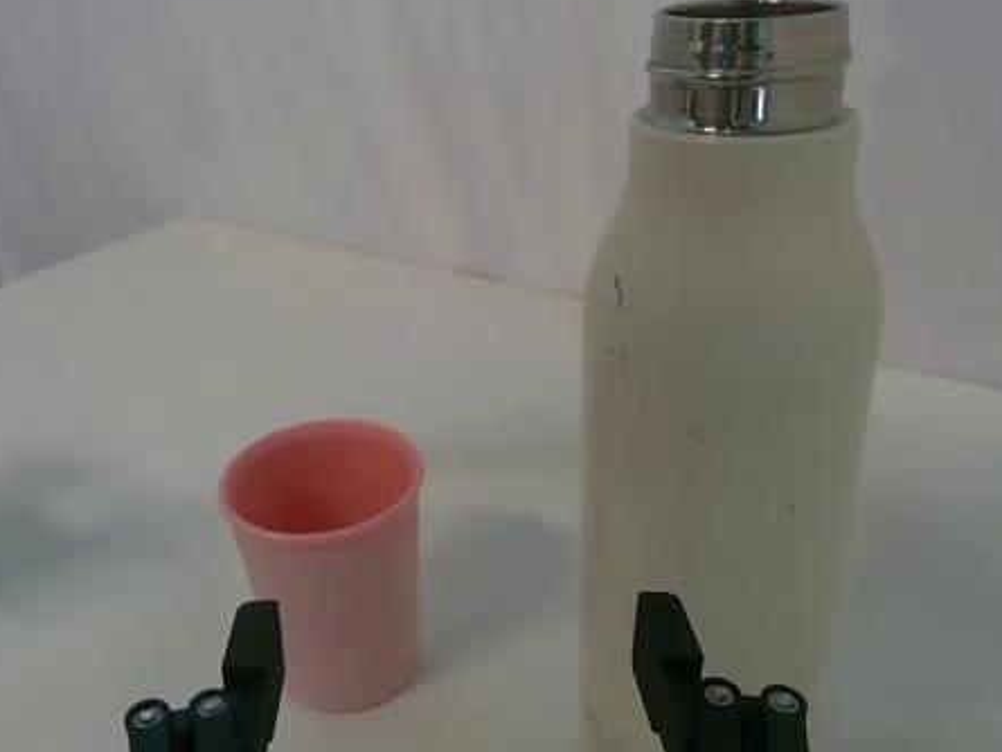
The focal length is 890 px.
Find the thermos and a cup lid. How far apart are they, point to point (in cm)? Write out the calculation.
Thermos: at (728, 437), depth ≈ 19.8 cm
Cup lid: at (325, 552), depth ≈ 26.5 cm
Difference in the image plane ≈ 10.6 cm
Depth difference = 26.5 - 19.8 = 6.7 cm
Straight-line distance = √(difference in the image plane² + depth difference²) = √(10.6² + 6.7²) = 12.5 cm
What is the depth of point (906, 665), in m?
0.305
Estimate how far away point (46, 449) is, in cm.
48.5
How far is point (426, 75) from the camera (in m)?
0.597
